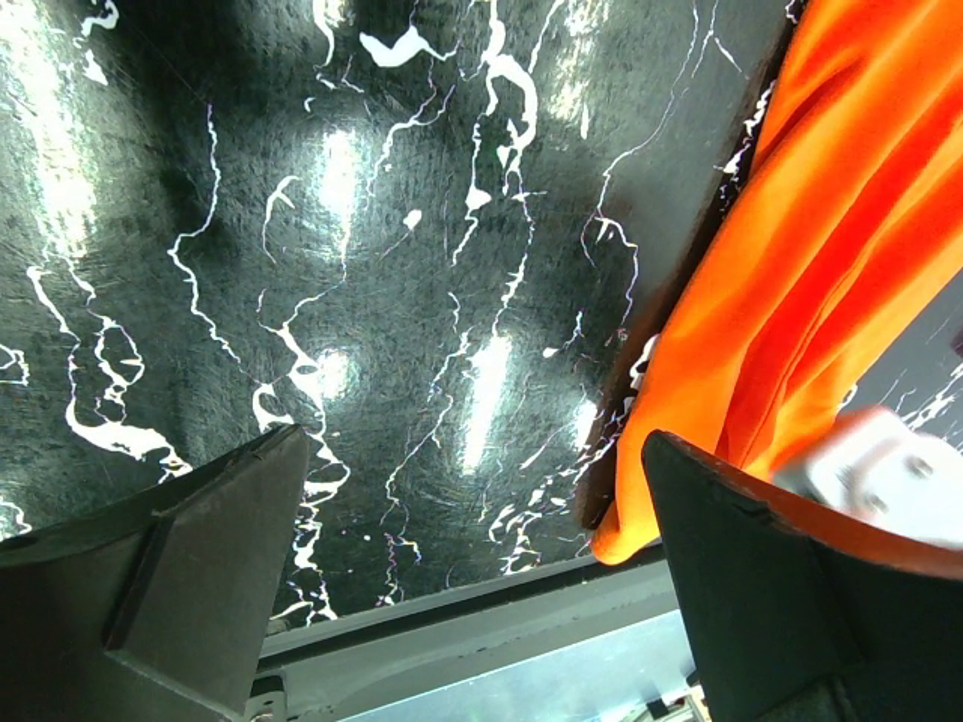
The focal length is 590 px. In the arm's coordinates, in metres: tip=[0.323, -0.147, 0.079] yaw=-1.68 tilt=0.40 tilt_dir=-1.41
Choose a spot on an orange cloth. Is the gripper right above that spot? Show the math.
Orange cloth: at (840, 236)
Spot straight below the gripper: (400, 291)
Gap right in the image ≈ 0.182 m
Gap up in the image ≈ -0.008 m (as if seen from straight overhead; perspective puts the point's pixel above the landing spot)
Image right, in the arm's axes = (cos(yaw), sin(yaw)) = (cos(-1.68), sin(-1.68)) = (-0.109, -0.994)
Image up, in the arm's axes = (-sin(yaw), cos(yaw)) = (0.994, -0.109)
Move = gap right · image right + gap up · image up = 0.182 · (-0.109, -0.994) + (-0.008) · (0.994, -0.109) = (-0.028, -0.180) m
New position = tip + move = (0.323, -0.147) + (-0.028, -0.180) = (0.295, -0.327) m
Length of the move = √((-0.028)² + (-0.180)²) = 0.182 m
Lined up (within 0.02 m)? 0.182 ≥ 0.02, so no
